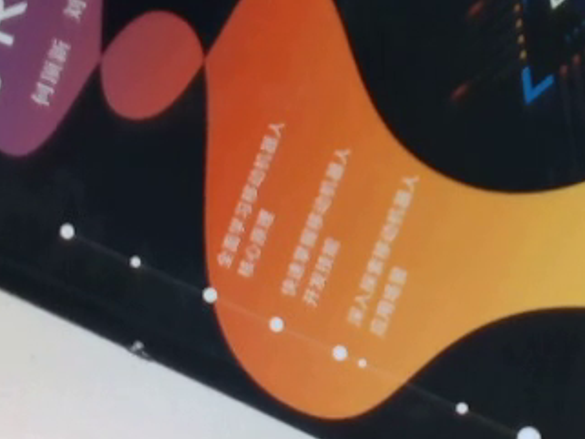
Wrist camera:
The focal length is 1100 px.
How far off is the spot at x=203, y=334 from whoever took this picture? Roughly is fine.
25 centimeters

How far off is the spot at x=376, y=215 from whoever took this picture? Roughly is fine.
23 centimeters

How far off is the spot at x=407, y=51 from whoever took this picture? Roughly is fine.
23 centimeters

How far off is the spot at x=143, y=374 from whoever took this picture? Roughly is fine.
36 centimeters

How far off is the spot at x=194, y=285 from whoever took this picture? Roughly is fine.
25 centimeters

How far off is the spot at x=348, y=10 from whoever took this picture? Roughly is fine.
24 centimeters

